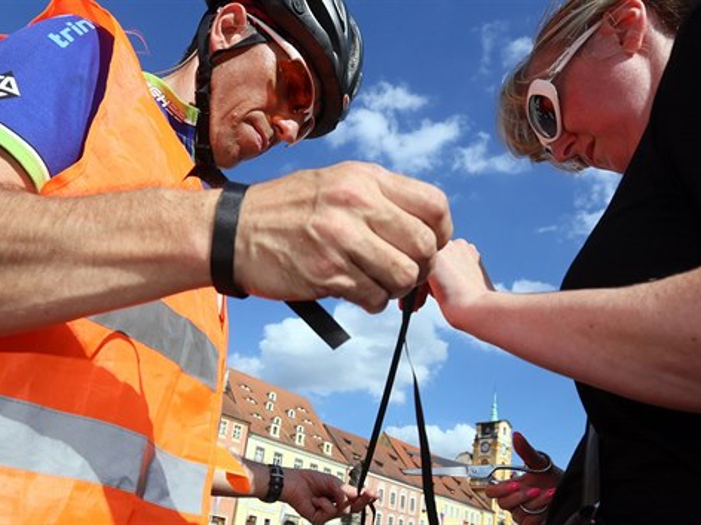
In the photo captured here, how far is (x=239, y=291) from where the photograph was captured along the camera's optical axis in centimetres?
127

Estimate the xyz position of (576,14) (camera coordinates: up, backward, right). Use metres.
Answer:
(0.85, -2.25, 0.77)

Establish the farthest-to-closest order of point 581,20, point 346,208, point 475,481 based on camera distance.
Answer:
point 475,481 > point 581,20 > point 346,208

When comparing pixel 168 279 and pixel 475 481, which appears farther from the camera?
pixel 475 481

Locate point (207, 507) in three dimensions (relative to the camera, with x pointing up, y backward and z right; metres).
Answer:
(-0.83, -2.17, -0.49)

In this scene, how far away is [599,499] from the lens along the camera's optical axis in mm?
1559

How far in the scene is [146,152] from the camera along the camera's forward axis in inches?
80.9

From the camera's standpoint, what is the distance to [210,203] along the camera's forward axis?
1280 mm

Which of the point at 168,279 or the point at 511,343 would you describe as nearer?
the point at 168,279

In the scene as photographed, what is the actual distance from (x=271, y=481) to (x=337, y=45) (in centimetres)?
244

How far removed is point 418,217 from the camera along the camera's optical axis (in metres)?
1.22

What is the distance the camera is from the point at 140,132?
206 centimetres

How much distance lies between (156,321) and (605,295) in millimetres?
1192

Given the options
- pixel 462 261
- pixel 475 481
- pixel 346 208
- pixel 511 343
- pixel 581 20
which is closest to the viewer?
pixel 346 208

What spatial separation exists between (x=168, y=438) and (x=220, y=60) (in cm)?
197

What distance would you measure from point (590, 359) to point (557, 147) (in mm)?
1325

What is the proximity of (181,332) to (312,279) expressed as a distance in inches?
35.1

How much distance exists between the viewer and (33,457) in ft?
4.85

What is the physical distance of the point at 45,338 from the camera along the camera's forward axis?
157 cm

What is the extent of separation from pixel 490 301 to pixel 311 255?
24.9 inches

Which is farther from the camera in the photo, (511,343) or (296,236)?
(511,343)

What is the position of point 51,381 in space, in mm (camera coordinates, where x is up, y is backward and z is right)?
(-293, -1552, -734)

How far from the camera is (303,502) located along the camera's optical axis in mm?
3745
